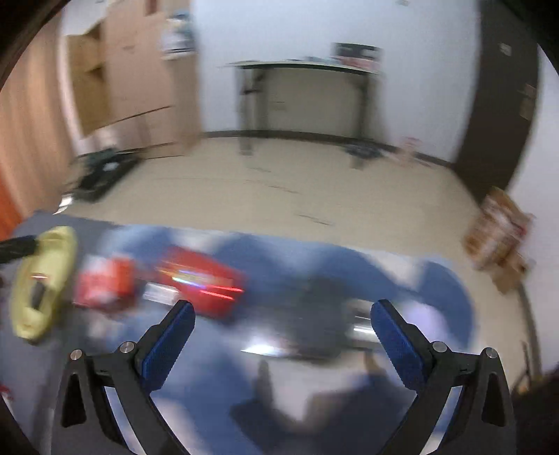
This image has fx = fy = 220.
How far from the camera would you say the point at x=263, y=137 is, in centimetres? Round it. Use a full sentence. The z-distance from the camera to the point at x=263, y=137 is 180cm.
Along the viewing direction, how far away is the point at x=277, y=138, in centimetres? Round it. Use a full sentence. Along the camera's viewing axis, the point at x=277, y=138 is 179cm out.
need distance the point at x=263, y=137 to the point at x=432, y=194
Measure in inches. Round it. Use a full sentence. As the crow flies, the point at x=263, y=137 to the point at x=432, y=194 is 59in.
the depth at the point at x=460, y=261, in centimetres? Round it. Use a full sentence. The camera sees the point at x=460, y=261 at a depth of 90cm.
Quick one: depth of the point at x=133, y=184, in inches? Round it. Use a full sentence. In this image, the depth of the point at x=133, y=184 is roughly 52in.
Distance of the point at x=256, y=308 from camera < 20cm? no
